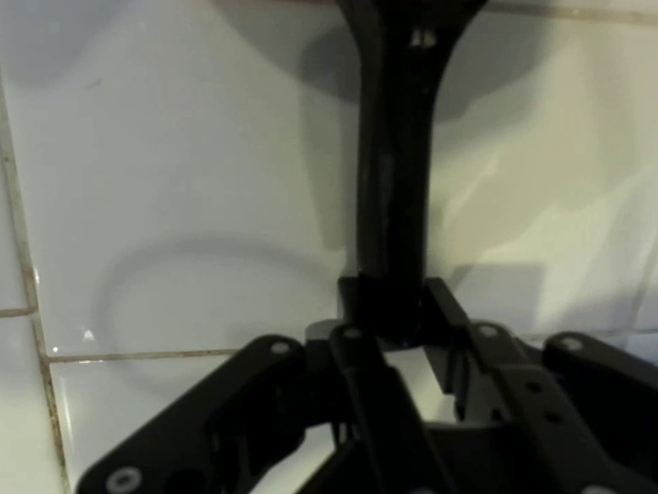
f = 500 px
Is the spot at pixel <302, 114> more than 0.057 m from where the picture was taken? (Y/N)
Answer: Y
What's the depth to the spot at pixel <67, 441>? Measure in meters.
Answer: Around 0.166 m.
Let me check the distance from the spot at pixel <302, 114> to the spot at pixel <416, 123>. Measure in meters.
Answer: approx 0.033 m
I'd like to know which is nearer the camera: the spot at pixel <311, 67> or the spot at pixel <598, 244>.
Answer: The spot at pixel <311, 67>.
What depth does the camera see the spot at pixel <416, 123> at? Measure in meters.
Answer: Roughly 0.130 m from the viewpoint.
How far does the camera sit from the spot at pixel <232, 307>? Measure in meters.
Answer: Looks like 0.161 m.
